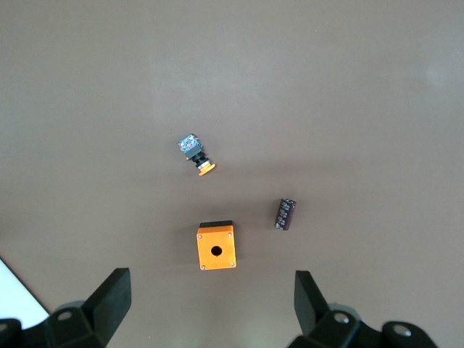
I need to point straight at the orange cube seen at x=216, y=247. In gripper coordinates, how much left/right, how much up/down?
left 2.1 cm and down 13.2 cm
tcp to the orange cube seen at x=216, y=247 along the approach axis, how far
38.8 cm
